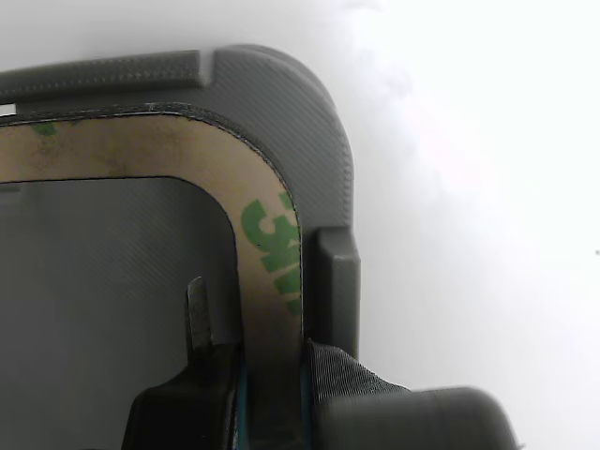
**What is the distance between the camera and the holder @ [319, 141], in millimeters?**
Roughly 152 mm from the viewpoint.

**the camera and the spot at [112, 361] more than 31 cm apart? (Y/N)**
N

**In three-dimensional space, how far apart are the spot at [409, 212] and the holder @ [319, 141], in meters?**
It comes to 0.070 m.

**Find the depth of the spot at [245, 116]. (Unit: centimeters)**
Estimated at 14.9 cm.

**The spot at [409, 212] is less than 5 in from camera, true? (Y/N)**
N

